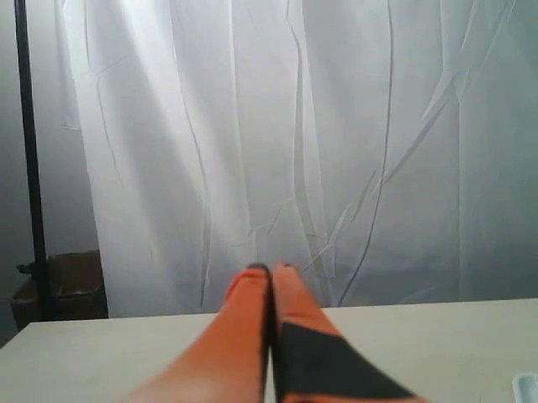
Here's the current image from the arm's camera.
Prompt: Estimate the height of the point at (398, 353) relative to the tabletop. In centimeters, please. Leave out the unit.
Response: 0.0

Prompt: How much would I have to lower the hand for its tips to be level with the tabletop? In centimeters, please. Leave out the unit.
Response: 28.8

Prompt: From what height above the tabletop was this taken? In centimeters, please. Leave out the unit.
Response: 34.1

